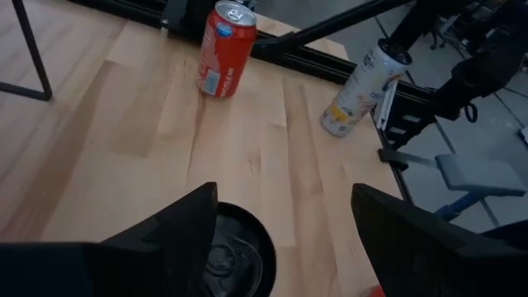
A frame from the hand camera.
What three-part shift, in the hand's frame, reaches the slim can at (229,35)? 55mm left / 77mm up / 256mm forward.
